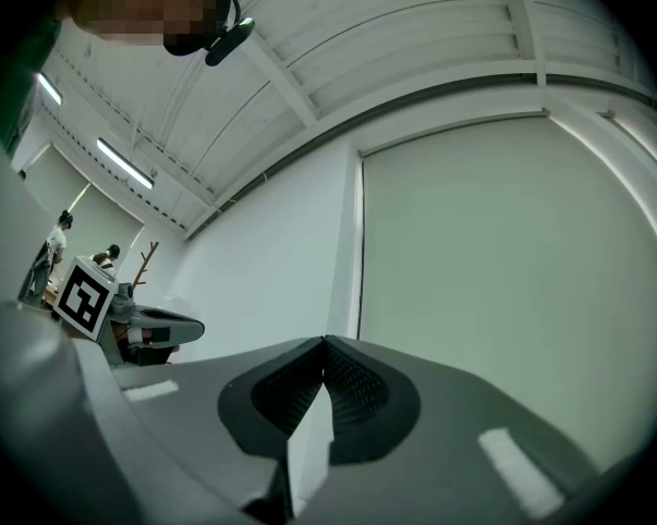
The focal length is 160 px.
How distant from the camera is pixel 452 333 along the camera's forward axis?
0.396 metres

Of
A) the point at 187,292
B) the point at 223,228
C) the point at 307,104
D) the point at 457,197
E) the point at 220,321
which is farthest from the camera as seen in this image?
the point at 223,228

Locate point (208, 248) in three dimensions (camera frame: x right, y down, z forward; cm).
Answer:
(-151.1, -16.3, 179.7)

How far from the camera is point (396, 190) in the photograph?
81.2 cm

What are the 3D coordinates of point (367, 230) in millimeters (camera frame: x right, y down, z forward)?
(188, -154, 766)

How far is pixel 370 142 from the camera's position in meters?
1.136

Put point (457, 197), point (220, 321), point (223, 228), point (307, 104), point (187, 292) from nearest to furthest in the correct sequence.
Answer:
point (457, 197), point (220, 321), point (307, 104), point (187, 292), point (223, 228)

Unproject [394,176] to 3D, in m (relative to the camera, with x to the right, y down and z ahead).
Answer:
(0.400, -0.509, 0.876)

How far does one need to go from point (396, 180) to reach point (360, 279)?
2.125 ft

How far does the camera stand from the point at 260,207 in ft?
4.416

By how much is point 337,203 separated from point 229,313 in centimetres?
82.6

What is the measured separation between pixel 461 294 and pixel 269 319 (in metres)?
0.699

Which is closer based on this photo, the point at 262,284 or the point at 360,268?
the point at 360,268

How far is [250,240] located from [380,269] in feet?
3.069

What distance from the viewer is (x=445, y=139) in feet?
2.673

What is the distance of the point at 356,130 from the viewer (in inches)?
44.77

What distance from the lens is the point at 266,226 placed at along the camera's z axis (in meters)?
1.076

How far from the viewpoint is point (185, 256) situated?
2.879 metres

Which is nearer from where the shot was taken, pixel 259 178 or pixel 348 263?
pixel 348 263

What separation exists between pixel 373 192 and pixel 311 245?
20.27 inches

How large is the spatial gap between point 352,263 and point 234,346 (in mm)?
662

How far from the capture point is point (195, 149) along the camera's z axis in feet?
5.185

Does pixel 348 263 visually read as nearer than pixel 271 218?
Yes
